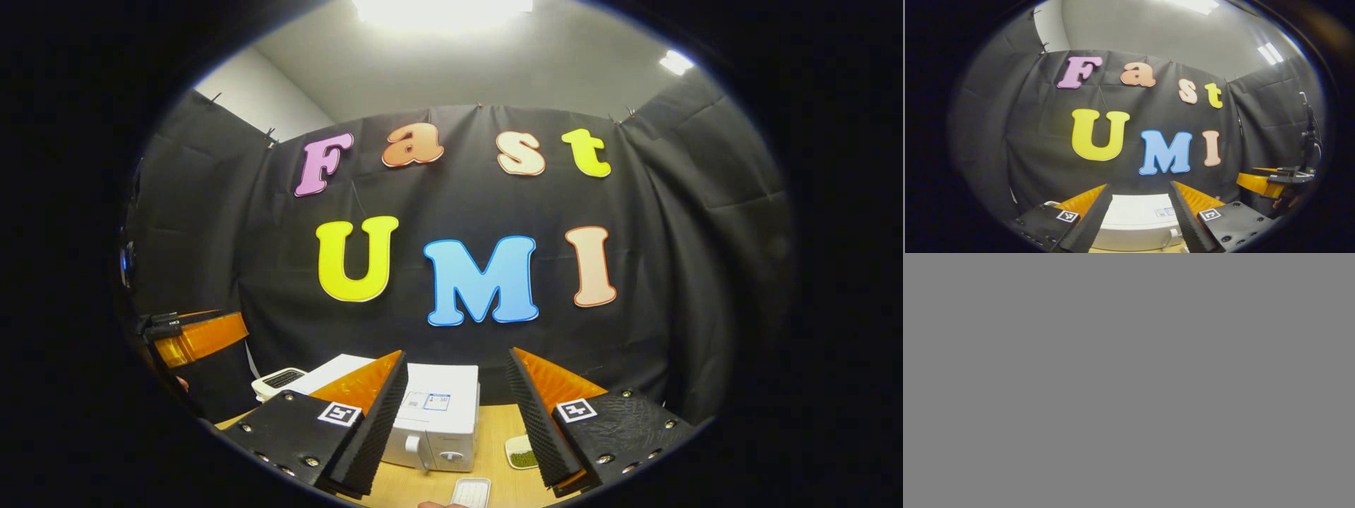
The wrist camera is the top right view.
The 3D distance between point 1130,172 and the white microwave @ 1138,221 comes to 14.8 inches.
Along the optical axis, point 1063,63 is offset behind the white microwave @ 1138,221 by 18.6 inches.
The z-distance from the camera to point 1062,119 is 26.7 inches.
